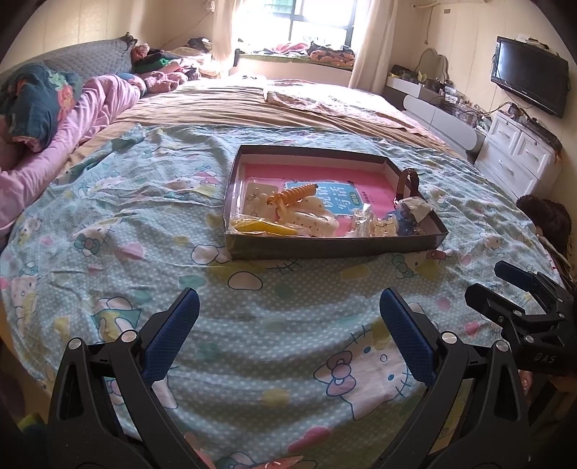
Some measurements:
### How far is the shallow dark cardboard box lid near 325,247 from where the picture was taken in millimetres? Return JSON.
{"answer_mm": 238}

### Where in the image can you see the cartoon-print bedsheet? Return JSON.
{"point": [108, 253]}

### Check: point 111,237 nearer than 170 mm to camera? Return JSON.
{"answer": false}

